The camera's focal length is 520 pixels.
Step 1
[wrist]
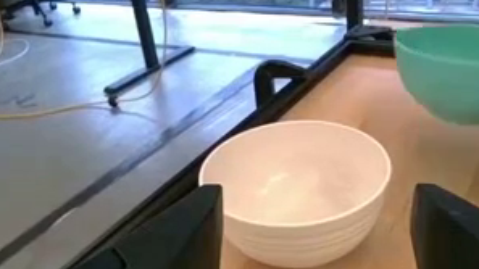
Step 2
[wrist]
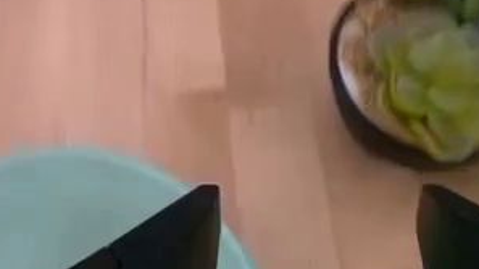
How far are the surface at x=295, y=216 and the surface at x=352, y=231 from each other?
0.03 m
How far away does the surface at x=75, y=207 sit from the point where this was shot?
0.19 m
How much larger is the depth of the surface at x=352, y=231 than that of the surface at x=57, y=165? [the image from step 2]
0.08 m
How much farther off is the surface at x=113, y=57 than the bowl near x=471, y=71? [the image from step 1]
3.18 m
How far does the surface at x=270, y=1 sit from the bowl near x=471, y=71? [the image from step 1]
3.45 m
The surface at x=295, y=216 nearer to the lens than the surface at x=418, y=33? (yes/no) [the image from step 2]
No
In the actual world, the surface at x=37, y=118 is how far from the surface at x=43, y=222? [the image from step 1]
1.01 m
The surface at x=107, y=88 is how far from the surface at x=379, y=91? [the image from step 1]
2.62 m
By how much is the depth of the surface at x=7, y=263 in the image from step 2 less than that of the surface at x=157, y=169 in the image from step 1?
2.07 m
